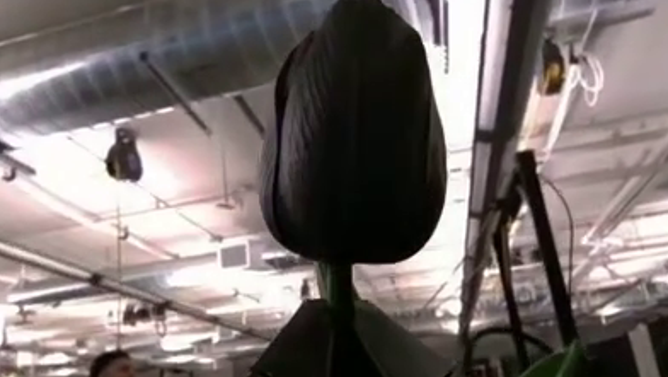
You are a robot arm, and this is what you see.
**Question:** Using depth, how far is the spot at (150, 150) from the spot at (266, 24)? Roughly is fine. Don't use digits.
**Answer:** one hundred eighty-two centimetres

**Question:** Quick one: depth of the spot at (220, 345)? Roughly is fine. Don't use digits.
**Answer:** five hundred forty centimetres

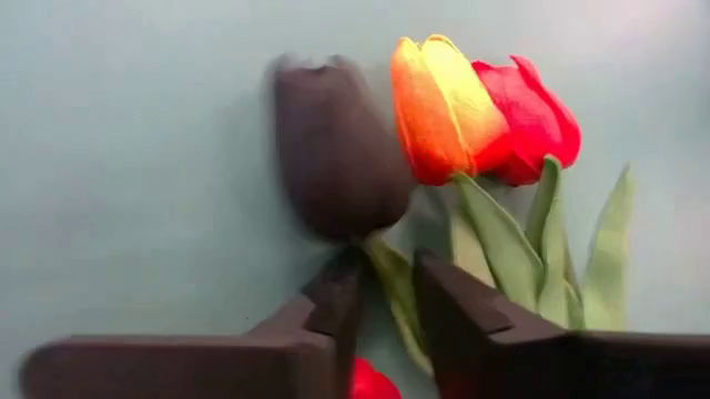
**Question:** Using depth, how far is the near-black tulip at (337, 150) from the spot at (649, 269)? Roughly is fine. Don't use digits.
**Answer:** sixteen centimetres

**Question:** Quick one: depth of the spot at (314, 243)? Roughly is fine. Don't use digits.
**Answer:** ten centimetres

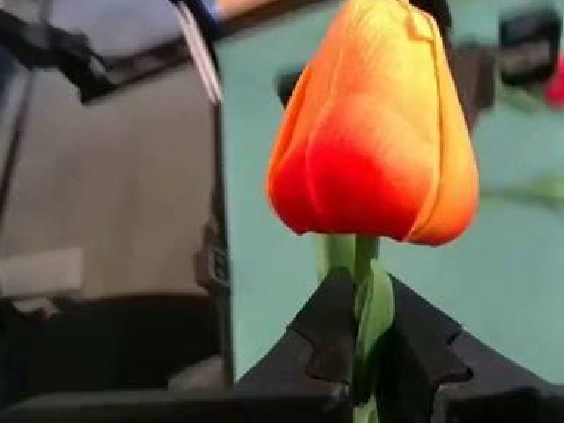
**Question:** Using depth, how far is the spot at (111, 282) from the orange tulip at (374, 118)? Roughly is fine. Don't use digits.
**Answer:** one hundred ninety-two centimetres

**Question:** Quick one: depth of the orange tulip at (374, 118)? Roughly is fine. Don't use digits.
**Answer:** eight centimetres

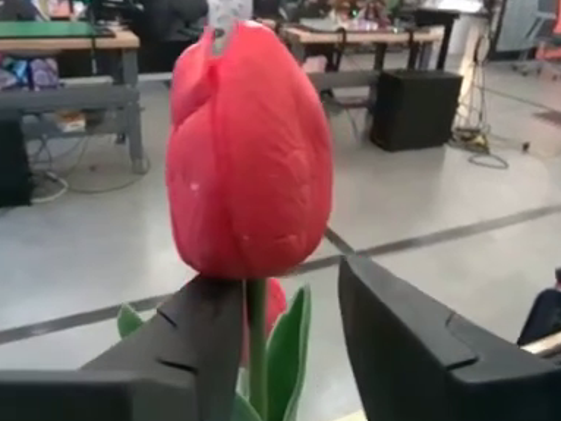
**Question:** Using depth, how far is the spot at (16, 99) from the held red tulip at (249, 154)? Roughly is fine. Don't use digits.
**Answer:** two hundred ninety-one centimetres

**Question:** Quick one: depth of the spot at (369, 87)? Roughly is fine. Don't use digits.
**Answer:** three hundred ninety-four centimetres

